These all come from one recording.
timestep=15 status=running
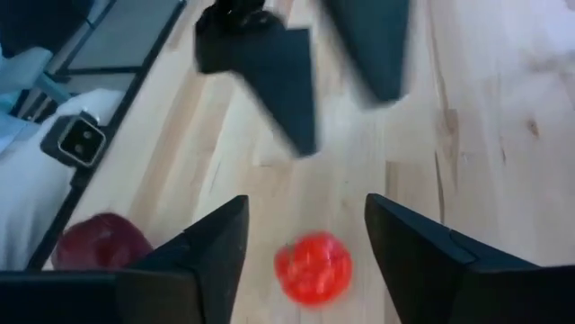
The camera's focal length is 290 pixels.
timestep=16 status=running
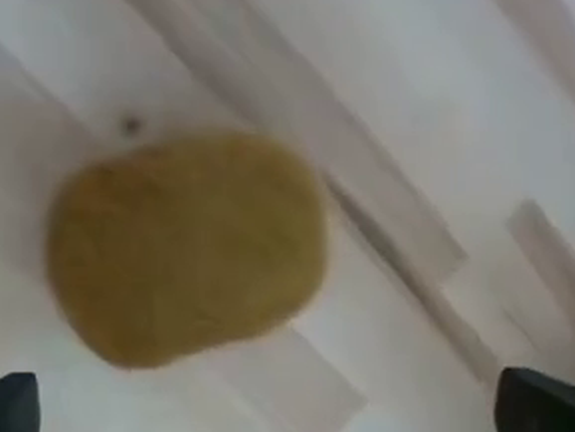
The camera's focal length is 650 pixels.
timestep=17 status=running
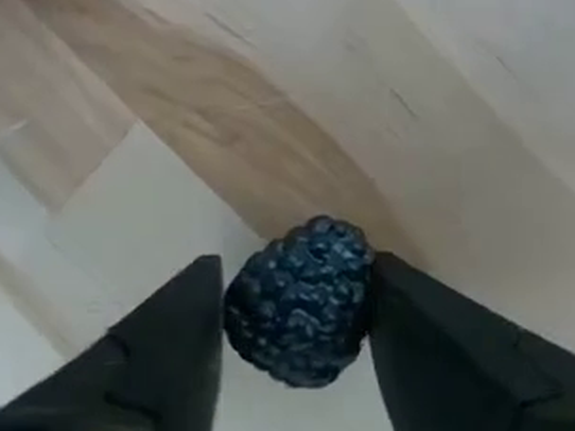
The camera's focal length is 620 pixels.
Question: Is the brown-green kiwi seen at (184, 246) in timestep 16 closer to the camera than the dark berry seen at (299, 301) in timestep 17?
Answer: No

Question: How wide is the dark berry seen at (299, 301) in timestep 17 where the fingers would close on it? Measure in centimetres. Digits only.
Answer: 2.2

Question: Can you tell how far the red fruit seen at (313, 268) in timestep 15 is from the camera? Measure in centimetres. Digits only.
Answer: 18.9

